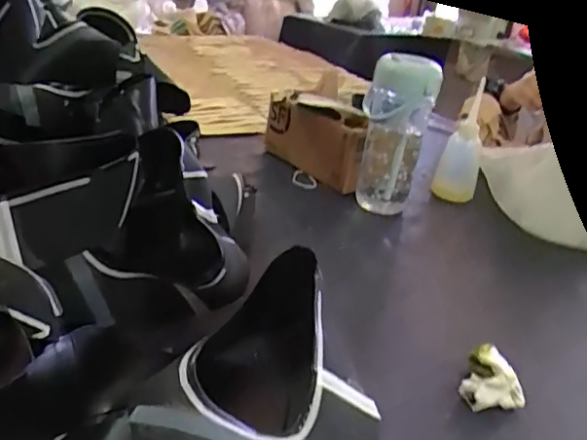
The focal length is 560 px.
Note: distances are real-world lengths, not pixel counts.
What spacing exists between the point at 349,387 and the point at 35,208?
1.057 feet

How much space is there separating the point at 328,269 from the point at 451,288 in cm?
14.7

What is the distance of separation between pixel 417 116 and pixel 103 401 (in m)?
0.532

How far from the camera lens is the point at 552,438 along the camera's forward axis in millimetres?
456

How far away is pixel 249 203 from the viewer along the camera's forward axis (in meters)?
0.712

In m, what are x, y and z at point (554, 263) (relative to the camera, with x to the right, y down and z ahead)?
(0.338, 0.056, 0.730)

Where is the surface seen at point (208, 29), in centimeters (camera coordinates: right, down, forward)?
(-27.2, -61.2, 181.3)

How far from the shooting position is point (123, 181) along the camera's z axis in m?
0.531

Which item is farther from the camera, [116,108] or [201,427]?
[116,108]

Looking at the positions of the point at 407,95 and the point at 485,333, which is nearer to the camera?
the point at 485,333

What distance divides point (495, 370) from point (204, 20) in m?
1.581

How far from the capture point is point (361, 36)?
90.46 inches

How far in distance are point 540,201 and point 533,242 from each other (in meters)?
0.060

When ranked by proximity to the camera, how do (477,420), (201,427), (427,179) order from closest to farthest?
(201,427), (477,420), (427,179)

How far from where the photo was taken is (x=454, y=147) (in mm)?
869

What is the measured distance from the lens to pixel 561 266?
0.724 m

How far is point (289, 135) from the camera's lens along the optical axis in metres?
0.961

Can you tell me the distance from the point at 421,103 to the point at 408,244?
0.188 metres

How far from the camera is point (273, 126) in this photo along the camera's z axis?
97.2cm

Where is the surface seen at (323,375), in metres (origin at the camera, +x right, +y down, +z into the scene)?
(0.024, 0.124, 0.451)

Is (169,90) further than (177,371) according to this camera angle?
Yes

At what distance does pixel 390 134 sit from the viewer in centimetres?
78.2

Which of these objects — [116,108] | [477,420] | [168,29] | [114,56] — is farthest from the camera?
[168,29]
